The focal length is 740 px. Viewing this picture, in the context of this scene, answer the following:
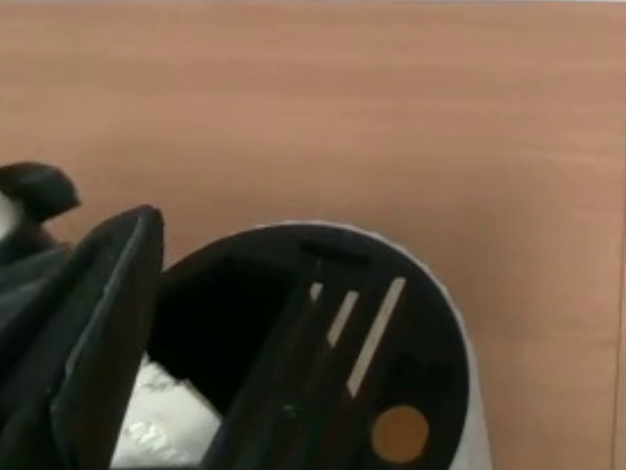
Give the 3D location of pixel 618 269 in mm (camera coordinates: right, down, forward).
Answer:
(209, 23, 488)

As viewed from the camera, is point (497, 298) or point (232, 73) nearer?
point (497, 298)

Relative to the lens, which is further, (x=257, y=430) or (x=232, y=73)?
(x=232, y=73)

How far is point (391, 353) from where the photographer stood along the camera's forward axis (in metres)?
0.267

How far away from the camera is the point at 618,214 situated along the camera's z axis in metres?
0.515

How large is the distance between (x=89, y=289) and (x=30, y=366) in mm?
15

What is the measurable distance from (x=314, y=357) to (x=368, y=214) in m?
0.309

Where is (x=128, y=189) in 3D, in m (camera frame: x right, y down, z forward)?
(-0.156, -0.039, 0.655)

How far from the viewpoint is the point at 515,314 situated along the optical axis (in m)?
0.486

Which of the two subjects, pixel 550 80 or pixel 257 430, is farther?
pixel 550 80

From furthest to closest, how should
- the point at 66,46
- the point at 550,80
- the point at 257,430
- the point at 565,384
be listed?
the point at 66,46, the point at 550,80, the point at 565,384, the point at 257,430

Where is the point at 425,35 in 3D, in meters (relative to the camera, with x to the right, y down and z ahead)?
(0.106, -0.187, 0.690)

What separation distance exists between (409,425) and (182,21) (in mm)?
636

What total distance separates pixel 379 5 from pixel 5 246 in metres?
0.609

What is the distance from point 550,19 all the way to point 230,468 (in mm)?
538

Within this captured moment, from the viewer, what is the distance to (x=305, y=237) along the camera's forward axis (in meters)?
0.306

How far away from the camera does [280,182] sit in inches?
24.36

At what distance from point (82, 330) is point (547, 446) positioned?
1.274 ft

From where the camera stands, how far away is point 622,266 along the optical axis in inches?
19.22

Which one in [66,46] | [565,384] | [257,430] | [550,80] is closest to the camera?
[257,430]

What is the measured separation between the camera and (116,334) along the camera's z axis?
0.335ft

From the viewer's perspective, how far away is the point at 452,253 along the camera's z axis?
53.0 cm

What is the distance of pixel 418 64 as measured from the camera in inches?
26.42
